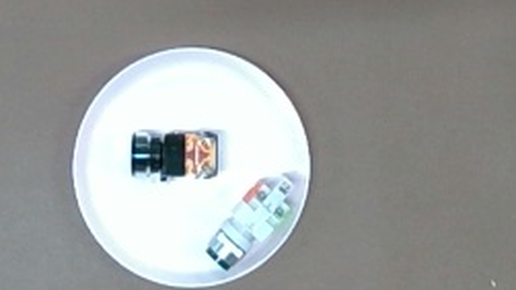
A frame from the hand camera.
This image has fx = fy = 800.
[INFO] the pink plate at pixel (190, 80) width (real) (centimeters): 18.5
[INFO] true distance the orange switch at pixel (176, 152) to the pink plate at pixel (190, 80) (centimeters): 6.1
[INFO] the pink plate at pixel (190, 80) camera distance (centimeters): 64.4
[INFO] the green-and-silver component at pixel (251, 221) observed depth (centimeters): 59.8
